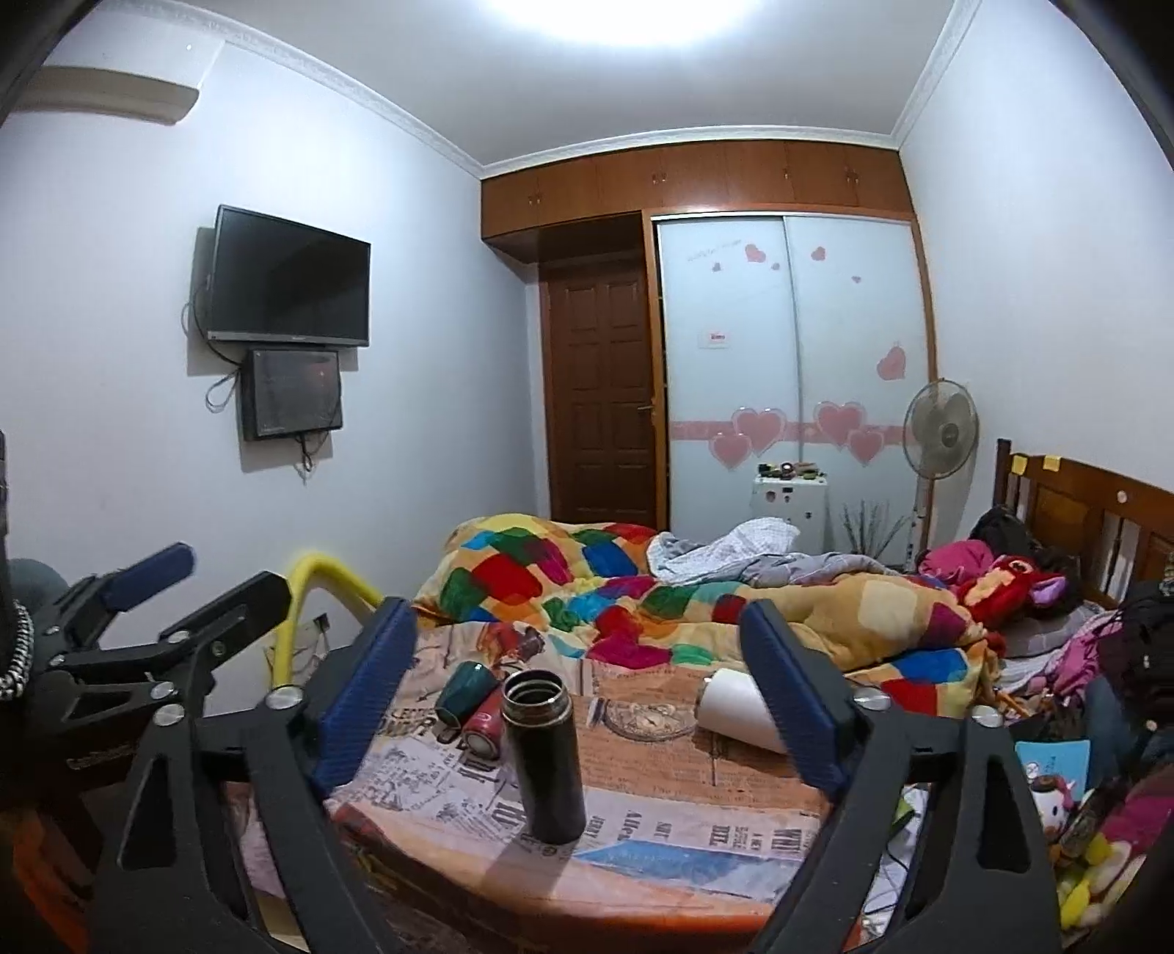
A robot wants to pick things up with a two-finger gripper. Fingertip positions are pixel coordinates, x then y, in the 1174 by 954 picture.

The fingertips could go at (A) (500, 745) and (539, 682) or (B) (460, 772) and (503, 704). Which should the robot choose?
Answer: A

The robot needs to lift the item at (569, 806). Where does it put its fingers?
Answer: [[491, 721], [585, 708]]

